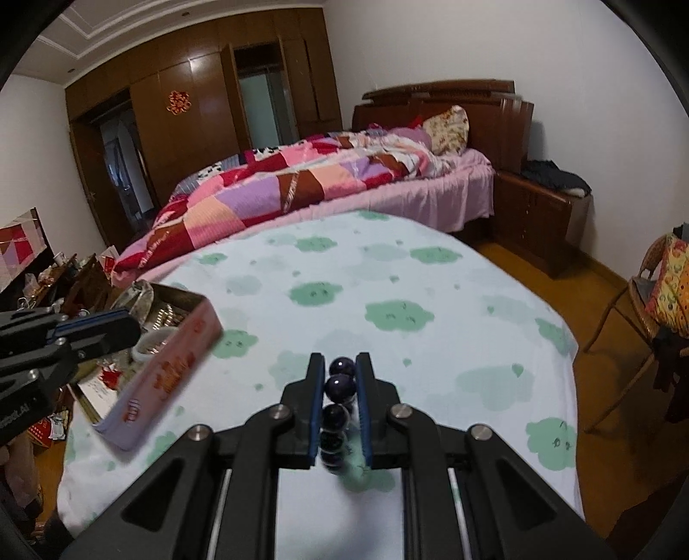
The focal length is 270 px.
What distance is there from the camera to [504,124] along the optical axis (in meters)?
1.086

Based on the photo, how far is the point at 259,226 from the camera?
93.0cm

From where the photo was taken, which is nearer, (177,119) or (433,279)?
(433,279)

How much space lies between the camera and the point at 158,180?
248.6 centimetres

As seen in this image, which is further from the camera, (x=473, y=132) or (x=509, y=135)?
(x=473, y=132)

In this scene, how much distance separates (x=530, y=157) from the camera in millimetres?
1195

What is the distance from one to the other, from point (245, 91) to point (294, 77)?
0.957 meters

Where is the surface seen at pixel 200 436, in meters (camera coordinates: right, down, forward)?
(-0.040, 0.042, 0.062)

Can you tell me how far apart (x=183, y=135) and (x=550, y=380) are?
356.6cm

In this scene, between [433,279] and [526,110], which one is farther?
[526,110]

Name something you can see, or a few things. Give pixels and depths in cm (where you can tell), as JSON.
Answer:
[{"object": "dark purple bead bracelet", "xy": [340, 386]}, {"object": "tin box", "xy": [172, 366], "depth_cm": 23.0}]

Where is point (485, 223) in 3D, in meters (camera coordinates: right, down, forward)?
(0.934, -0.442, 1.423)

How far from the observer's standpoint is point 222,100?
7.674ft

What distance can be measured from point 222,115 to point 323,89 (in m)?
1.368

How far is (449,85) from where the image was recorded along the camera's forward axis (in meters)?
1.323

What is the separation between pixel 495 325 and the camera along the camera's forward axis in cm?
22.4

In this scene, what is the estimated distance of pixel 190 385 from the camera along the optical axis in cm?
23.2

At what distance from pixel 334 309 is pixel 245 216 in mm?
776
